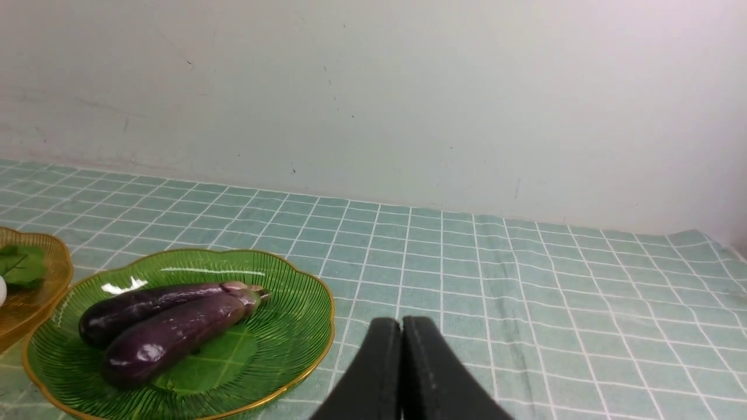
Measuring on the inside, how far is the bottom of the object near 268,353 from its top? about 1.5 inches
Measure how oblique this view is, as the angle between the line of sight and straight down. about 65 deg
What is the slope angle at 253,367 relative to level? about 4 deg
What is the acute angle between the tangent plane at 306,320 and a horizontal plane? about 33 deg
